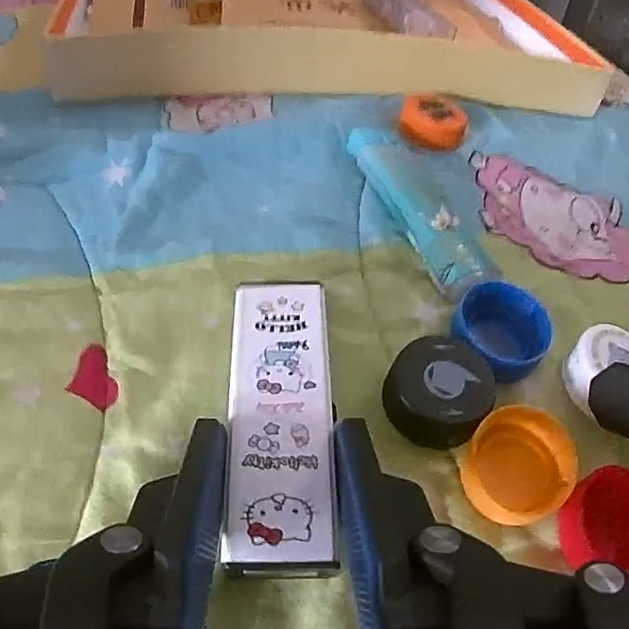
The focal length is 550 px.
> Which side of the red cap at <609, 516> would you tap to send it toward the middle of the picture, left or right?
a. right
b. left
a
> If the red cap at <609, 516> had been mistakenly moved to exactly where the black cap at <436, 389> is, which way would it need to go back in the image, left or right?
a. right
b. left
a
